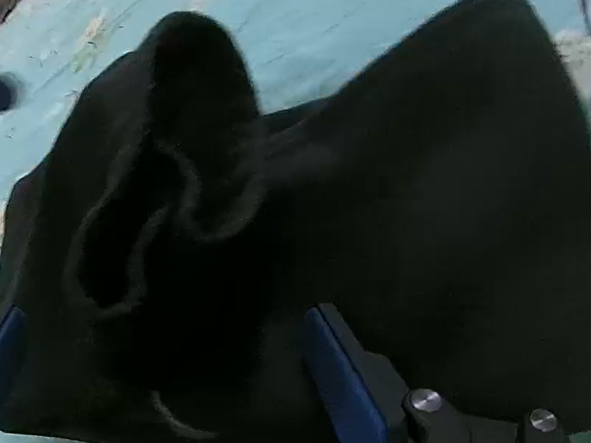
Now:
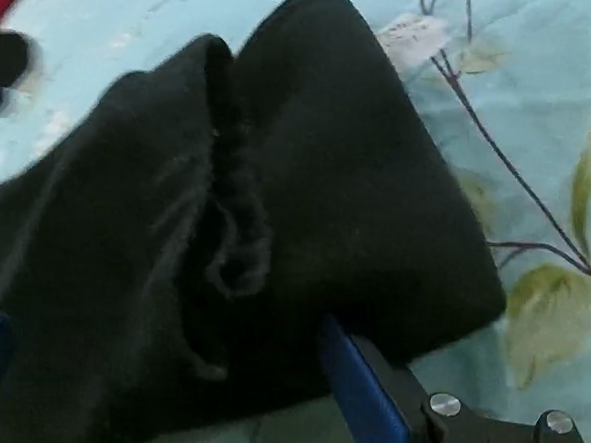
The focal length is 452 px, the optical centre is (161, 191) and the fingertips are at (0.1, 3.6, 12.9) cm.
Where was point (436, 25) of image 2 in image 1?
out of view
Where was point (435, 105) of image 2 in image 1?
out of view
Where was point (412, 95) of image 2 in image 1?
[589, 133]
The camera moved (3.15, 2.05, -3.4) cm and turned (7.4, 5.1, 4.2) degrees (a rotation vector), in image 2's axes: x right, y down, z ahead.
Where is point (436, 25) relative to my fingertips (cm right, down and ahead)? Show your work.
Match in image 1: out of view, so can't triangulate
Depth by eye ≈ 14.8 cm
Right of the camera ≈ 11.0 cm
Down from the camera ≈ -6.7 cm
From the fingertips = (right, down, depth) - fingertips = (11.0, -6.7, 14.8) - (0.1, 3.6, 12.9) = (10.9, -10.3, 1.9) cm
Would closing now pinch that exact spot? no
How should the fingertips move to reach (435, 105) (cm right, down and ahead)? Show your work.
Match in image 1: out of view, so can't triangulate
Depth by eye ≈ 13.6 cm
Right of the camera ≈ 9.6 cm
Down from the camera ≈ -3.0 cm
From the fingertips = (right, down, depth) - fingertips = (9.6, -3.0, 13.6) - (0.1, 3.6, 12.9) = (9.5, -6.6, 0.7) cm
Would closing now pinch that exact spot? no
